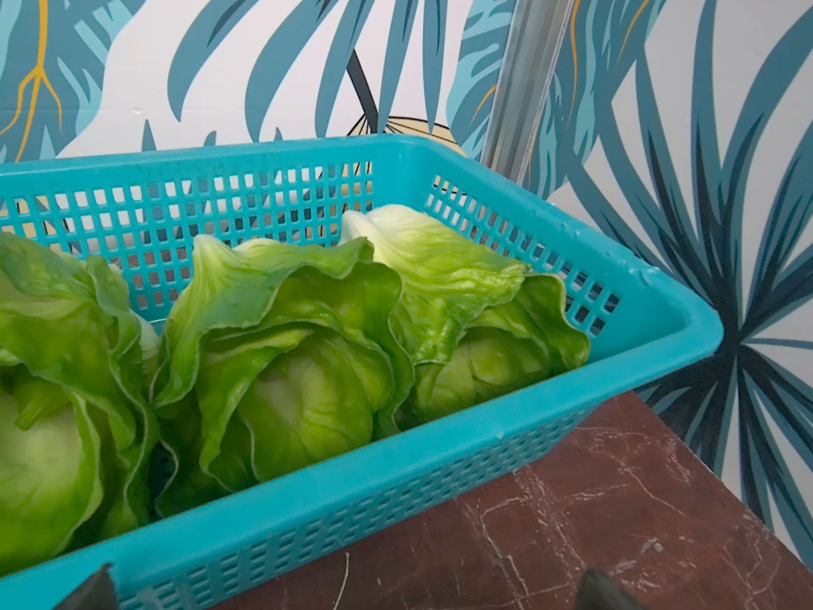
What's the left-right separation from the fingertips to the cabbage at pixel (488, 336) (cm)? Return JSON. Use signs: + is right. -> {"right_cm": 6.7}
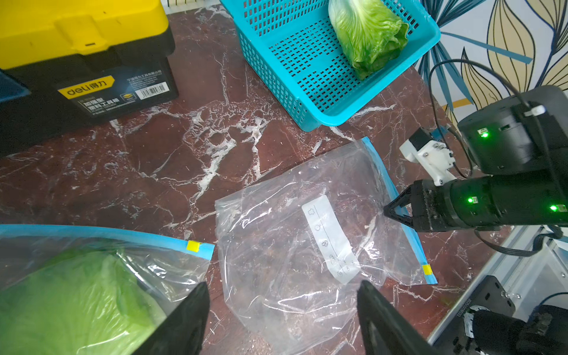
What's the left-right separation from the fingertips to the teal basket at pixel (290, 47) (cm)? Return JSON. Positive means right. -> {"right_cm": 1.6}
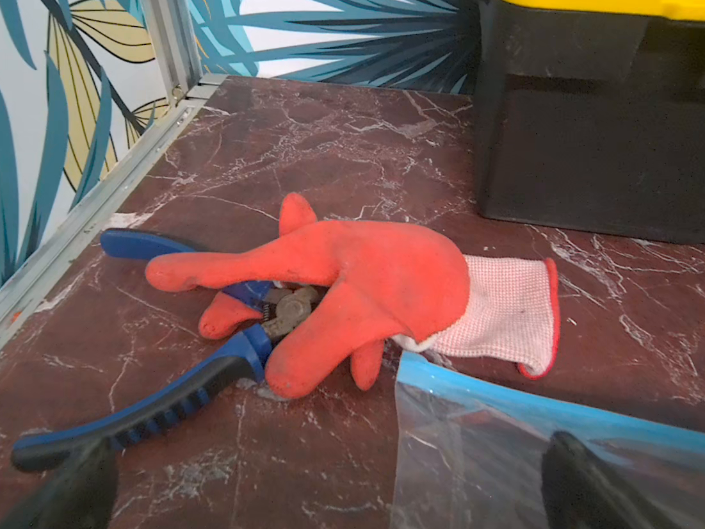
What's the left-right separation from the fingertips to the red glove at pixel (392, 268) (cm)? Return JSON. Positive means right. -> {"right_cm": 3.2}
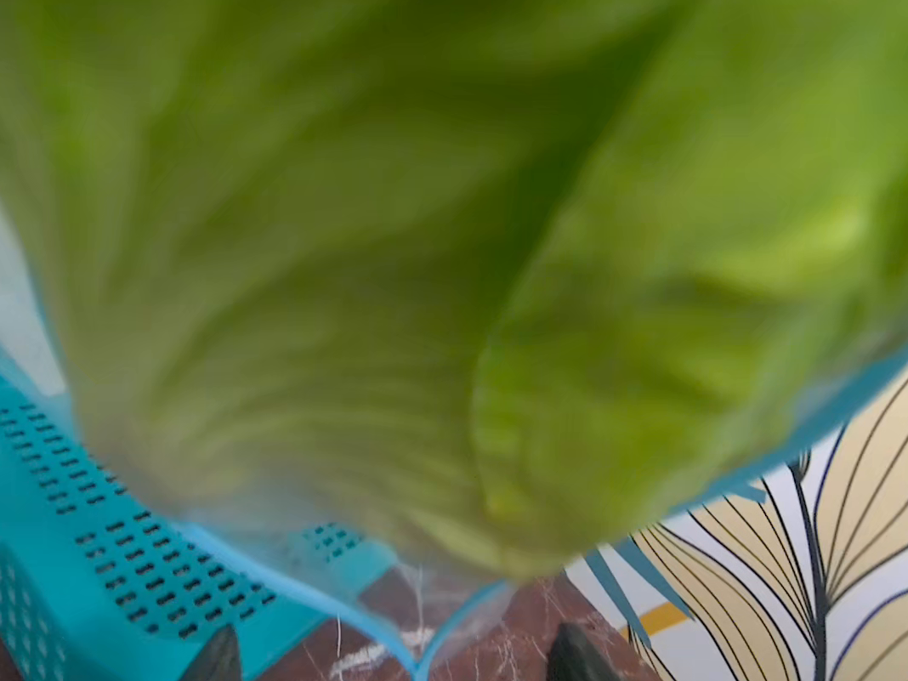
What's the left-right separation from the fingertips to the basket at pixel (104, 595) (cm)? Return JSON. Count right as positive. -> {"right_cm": -7.4}
